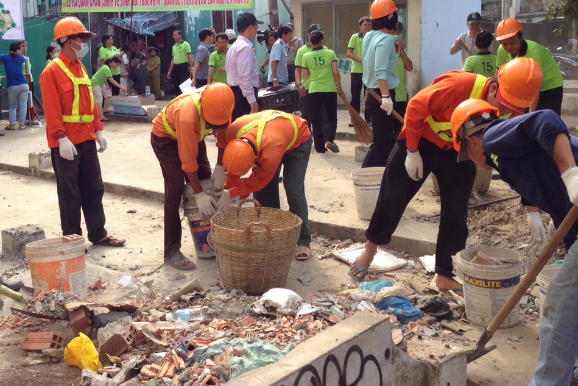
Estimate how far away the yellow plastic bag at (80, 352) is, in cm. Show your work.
Opposite edges: (72, 339), (100, 368)
Physical size ≈ 23.2 cm
Size in pixels = √((100 - 72)² + (368 - 339)²) = 40 px
Focal length ≈ 610 px
Depth = focal length × physical size / size in pixels = 610 × 23.2 / 40 = 353.8 cm
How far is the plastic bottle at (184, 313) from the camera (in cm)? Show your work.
Opposite edges: (165, 318), (203, 313)
Physical size ≈ 23.2 cm
Size in pixels = √((203 - 165)² + (318 - 313)²) = 38 px
Depth = focal length × physical size / size in pixels = 610 × 23.2 / 38 = 372.4 cm
